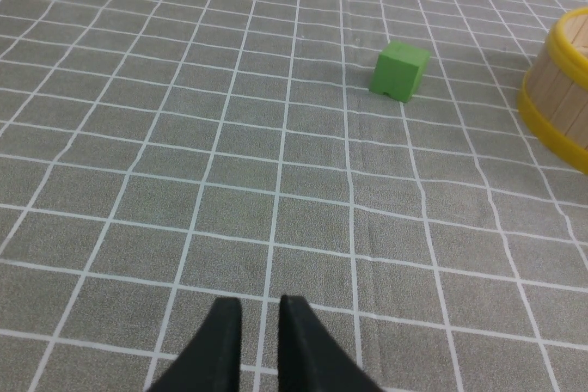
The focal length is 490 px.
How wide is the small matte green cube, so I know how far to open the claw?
3.9 cm

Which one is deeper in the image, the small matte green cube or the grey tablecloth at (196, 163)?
the small matte green cube

